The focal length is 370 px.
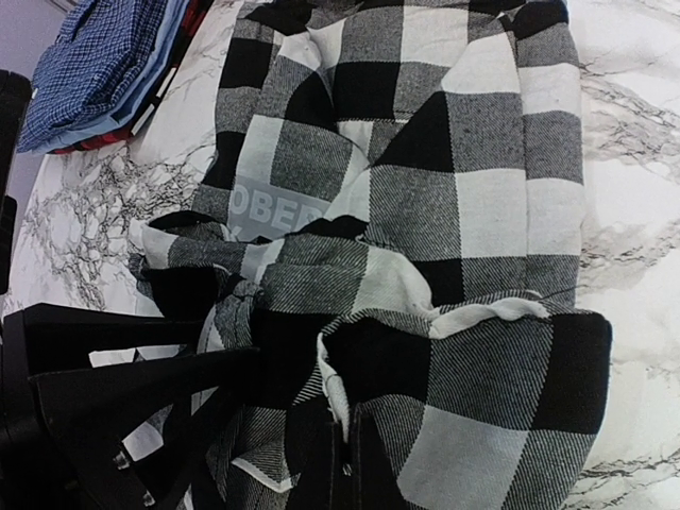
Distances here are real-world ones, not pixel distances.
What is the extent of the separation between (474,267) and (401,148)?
0.192 feet

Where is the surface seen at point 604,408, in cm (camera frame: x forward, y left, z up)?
(8.6, -8.6, -4.9)

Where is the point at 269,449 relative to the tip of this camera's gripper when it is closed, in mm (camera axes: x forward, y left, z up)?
(25, 24, -20)

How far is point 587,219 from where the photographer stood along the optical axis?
5.37 inches

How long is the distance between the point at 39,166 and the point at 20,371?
0.581 m

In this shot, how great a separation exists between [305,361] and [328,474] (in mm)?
62

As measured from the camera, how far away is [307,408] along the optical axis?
0.113 meters

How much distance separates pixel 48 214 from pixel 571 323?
0.536 m

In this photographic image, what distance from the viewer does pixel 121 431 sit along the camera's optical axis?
0.251ft

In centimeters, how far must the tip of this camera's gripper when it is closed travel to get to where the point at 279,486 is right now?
3.6

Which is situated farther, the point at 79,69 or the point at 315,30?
the point at 79,69

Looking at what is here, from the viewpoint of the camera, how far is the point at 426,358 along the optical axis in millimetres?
115

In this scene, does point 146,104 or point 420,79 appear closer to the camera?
point 420,79

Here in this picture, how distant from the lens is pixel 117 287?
26.5 cm

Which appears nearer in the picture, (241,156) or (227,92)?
(241,156)

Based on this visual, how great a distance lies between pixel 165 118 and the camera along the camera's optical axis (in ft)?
0.962

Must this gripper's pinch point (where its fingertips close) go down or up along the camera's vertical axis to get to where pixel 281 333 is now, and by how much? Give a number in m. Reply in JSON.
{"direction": "up", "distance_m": 0.022}

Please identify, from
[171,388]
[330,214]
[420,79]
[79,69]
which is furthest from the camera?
[79,69]

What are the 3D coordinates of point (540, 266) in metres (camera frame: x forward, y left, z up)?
(0.130, -0.083, -0.006)

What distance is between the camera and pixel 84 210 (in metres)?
0.326

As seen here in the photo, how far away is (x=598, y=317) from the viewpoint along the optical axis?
0.089 m

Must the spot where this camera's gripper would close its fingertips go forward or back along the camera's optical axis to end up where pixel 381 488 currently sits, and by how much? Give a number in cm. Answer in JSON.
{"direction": "back", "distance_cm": 3.2}

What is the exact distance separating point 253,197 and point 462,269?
0.111 m

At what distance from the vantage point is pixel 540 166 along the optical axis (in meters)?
0.138

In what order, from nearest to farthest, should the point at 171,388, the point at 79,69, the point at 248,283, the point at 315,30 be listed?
the point at 171,388, the point at 248,283, the point at 315,30, the point at 79,69

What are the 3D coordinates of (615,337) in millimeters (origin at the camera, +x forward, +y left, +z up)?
(120, -120, -36)

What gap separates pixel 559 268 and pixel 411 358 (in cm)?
7.0
